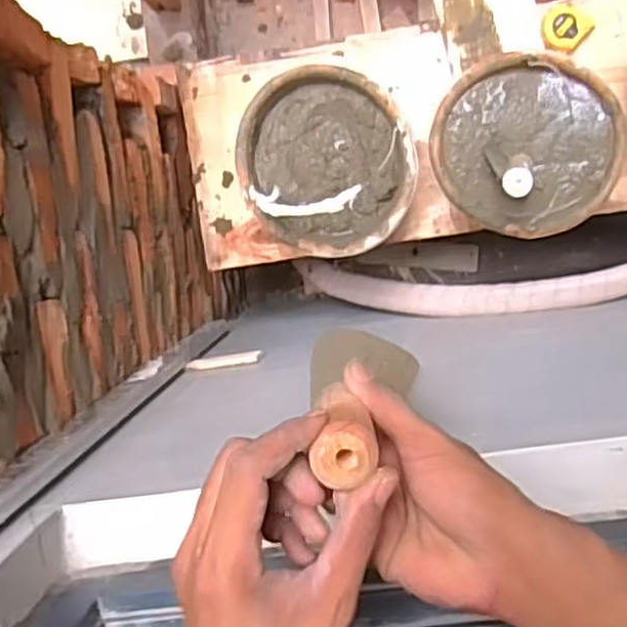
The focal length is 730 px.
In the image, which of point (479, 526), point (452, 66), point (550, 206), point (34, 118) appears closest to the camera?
point (479, 526)

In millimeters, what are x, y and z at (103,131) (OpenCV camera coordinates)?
(-264, -233, 936)

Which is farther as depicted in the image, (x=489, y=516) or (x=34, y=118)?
(x=34, y=118)

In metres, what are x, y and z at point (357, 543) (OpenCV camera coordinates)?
(0.020, 0.100, 0.328)

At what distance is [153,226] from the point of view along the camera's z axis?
1.085 metres

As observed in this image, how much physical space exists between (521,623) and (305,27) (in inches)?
61.51

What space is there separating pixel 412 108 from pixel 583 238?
711 mm

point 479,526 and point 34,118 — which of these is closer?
point 479,526

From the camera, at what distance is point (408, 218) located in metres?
1.153

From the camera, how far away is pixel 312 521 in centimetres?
36.0

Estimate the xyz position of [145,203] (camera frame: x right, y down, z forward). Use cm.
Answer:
(-24.0, -16.2, 106.9)

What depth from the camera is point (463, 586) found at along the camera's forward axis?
0.355 m

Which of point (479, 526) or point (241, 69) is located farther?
point (241, 69)

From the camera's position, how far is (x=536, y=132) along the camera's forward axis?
963 mm

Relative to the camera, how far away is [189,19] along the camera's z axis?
4.762 feet

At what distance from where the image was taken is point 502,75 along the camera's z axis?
37.23 inches

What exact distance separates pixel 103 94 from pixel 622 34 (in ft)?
2.506

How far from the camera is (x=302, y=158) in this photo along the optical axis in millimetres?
1027

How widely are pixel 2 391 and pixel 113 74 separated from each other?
53.2cm

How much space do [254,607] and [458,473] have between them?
4.52 inches

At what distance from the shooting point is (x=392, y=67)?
1.125m

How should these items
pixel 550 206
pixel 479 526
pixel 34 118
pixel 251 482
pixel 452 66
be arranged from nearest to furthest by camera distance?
1. pixel 251 482
2. pixel 479 526
3. pixel 34 118
4. pixel 550 206
5. pixel 452 66

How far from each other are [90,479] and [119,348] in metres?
0.282
